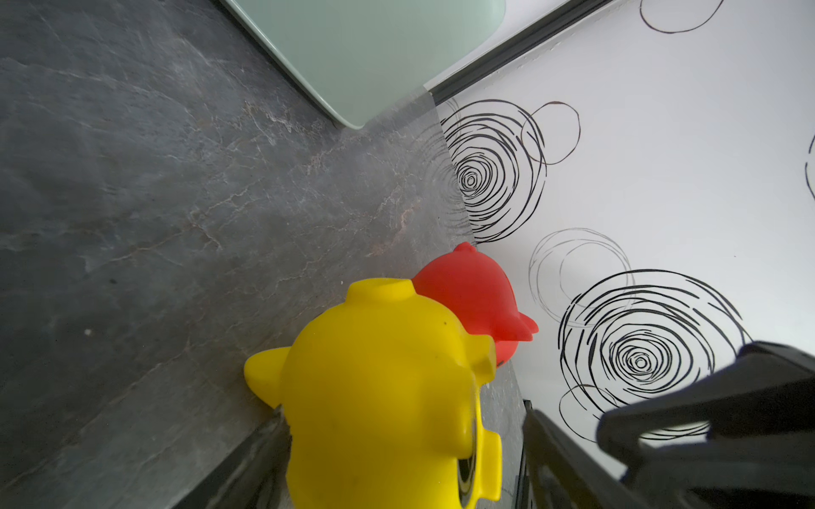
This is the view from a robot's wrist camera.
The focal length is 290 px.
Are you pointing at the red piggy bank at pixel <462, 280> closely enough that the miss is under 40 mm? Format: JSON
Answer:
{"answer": false}
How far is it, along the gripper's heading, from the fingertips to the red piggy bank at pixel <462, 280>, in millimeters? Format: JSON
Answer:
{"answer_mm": 156}
